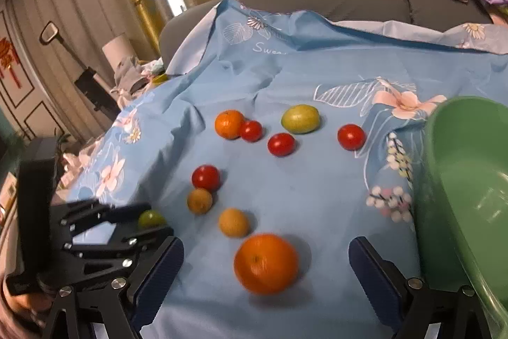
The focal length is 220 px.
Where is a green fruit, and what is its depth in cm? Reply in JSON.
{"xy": [299, 119], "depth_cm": 23.8}
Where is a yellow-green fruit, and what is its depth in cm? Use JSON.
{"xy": [151, 219], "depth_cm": 19.3}
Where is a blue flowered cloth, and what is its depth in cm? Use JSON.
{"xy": [315, 336], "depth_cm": 10.3}
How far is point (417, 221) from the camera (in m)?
0.120
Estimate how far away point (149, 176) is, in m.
0.243
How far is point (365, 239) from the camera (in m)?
0.101
